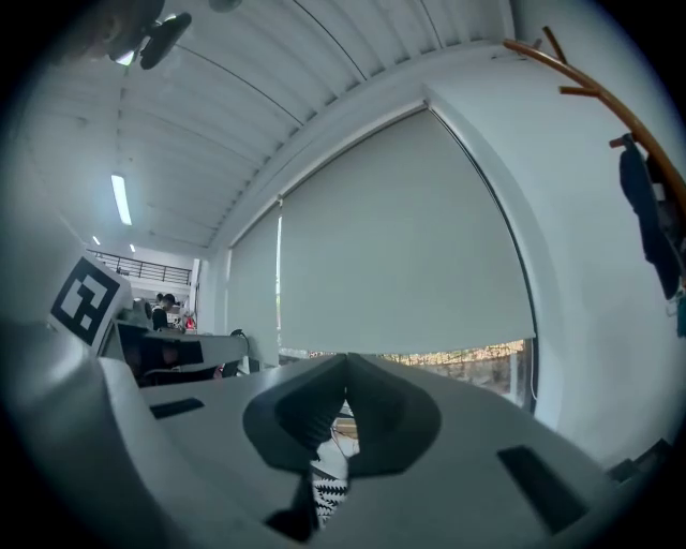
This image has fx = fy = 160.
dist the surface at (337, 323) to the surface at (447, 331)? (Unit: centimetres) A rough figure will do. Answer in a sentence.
The surface at (337, 323) and the surface at (447, 331) sit about 65 centimetres from each other.
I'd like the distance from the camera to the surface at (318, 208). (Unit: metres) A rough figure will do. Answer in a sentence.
In camera coordinates, the surface at (318, 208) has a depth of 1.32 metres.
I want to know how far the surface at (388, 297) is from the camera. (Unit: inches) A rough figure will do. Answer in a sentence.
The depth of the surface at (388, 297) is 34 inches.
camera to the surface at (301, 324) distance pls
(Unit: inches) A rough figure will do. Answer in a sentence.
Seen from the camera, the surface at (301, 324) lies at a depth of 48 inches.
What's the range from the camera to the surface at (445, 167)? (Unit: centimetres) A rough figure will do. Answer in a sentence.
Seen from the camera, the surface at (445, 167) lies at a depth of 78 centimetres.
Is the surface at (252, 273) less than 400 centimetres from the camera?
Yes
